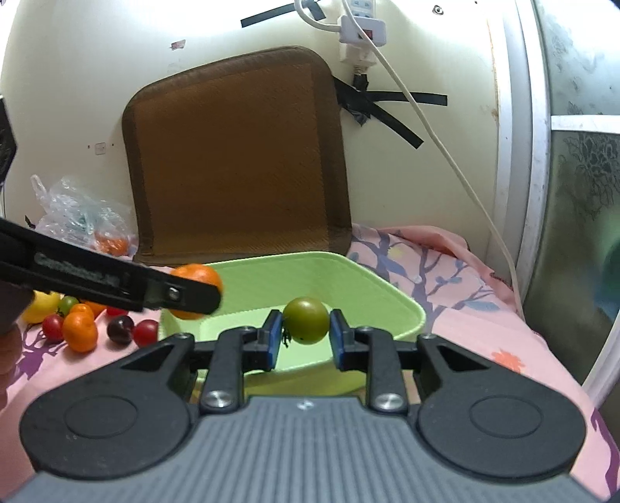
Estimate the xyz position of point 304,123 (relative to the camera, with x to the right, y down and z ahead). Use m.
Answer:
(0.002, -0.181, 0.394)

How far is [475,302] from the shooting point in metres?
0.283

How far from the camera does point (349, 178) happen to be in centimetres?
43.2

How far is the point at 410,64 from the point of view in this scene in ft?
1.193

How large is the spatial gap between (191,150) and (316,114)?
0.673 feet

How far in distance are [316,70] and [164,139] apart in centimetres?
27.1

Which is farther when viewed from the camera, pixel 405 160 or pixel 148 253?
pixel 148 253

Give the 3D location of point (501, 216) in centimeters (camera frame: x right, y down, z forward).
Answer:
(33.0, -5.3, 39.8)

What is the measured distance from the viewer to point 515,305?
0.287 m

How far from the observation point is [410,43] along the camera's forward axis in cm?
35.1

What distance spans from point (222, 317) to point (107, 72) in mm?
540

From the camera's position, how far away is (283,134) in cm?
40.1

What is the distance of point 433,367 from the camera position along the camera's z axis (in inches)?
2.72

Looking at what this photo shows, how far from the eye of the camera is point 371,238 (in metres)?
0.436

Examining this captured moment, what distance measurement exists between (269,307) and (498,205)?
403 millimetres

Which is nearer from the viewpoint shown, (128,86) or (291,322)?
(291,322)

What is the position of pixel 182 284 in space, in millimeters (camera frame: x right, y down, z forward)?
(-51, 16, 116)

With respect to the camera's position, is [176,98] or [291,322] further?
[176,98]

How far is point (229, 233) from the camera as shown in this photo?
0.451 metres

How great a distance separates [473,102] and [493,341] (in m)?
0.377

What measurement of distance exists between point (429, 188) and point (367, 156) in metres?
0.112

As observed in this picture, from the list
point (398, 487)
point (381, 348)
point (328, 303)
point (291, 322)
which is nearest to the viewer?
point (398, 487)

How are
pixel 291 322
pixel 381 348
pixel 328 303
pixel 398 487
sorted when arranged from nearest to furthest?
pixel 398 487 → pixel 381 348 → pixel 291 322 → pixel 328 303
